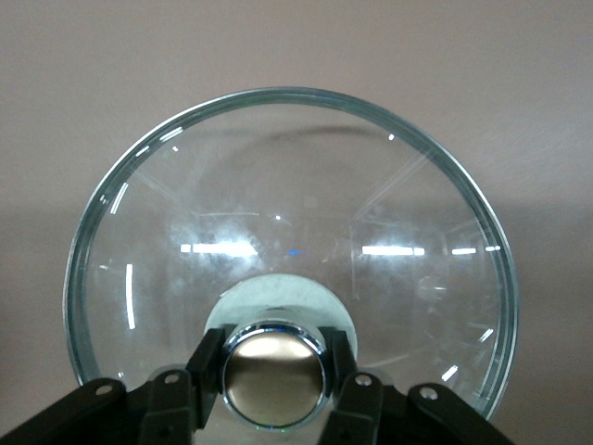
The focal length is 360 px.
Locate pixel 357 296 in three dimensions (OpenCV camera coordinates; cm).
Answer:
(3.8, 4.6, 23.6)

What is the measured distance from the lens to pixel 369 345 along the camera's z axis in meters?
0.237

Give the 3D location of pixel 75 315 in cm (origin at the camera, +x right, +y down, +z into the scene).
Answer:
(-11.8, 4.7, 18.8)

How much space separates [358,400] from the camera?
103 mm

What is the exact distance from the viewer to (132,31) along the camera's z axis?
0.255m

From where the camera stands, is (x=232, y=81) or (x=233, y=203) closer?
(x=233, y=203)

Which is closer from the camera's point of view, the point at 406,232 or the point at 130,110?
the point at 406,232

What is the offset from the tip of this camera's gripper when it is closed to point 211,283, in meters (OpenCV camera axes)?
(-0.045, -0.027, 0.061)

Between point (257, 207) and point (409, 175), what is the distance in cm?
9.9

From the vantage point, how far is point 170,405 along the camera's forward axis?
98mm

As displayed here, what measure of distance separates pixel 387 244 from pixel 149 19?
0.754 ft

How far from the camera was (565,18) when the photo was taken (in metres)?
0.236

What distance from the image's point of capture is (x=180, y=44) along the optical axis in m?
0.254

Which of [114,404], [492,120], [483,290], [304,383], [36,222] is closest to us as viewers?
[114,404]

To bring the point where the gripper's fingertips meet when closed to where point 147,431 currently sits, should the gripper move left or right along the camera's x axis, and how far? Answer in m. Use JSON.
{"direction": "left", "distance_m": 0.025}

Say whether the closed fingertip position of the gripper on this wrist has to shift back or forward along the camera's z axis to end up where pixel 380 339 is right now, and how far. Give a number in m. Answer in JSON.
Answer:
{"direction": "forward", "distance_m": 0.074}

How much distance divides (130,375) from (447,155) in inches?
9.09

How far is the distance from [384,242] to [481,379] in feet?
0.323

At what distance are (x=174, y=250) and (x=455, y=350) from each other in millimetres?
189

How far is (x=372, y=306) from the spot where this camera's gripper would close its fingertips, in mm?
93

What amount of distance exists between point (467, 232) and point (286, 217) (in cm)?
11.3

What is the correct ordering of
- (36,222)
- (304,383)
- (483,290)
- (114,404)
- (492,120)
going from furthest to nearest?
1. (36,222)
2. (492,120)
3. (483,290)
4. (304,383)
5. (114,404)

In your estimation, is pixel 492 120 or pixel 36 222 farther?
pixel 36 222

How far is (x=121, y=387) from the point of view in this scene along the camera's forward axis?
0.359 feet

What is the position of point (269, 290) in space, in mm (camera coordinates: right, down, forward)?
(-13, 27, 152)

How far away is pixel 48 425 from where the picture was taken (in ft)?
0.299

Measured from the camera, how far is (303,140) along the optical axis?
230mm
